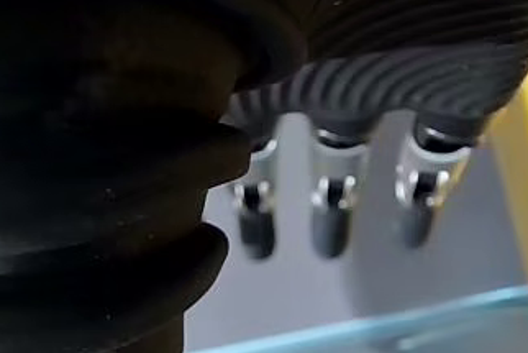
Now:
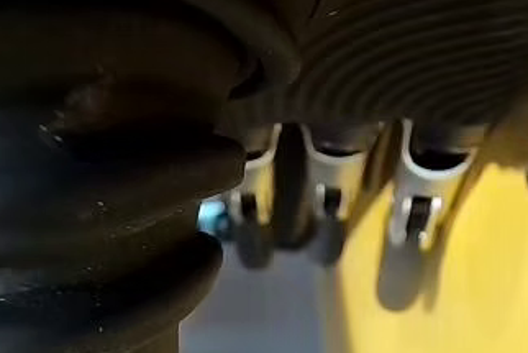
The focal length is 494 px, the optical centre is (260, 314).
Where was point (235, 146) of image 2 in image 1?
on the gripper
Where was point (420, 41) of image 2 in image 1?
on the gripper
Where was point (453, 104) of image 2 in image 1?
on the gripper
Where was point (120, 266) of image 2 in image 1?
on the gripper
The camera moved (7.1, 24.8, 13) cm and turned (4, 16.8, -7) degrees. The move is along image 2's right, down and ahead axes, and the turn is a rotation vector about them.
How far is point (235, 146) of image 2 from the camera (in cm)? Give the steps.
In image 1: it moves with the camera, so can't triangulate
Depth: about 7.2 cm
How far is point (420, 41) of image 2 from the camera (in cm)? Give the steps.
In image 1: it moves with the camera, so can't triangulate
Depth: about 8.3 cm
